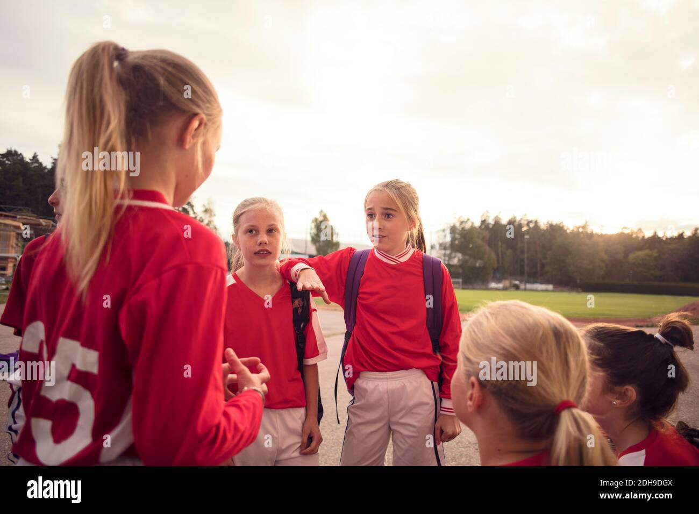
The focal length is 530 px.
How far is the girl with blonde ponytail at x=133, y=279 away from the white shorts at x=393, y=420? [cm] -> Close to 112.4cm.
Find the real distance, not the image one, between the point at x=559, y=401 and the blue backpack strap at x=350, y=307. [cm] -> Looks like 90.5cm.
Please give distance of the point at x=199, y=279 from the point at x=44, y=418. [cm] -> Around 31.3cm, point to point.
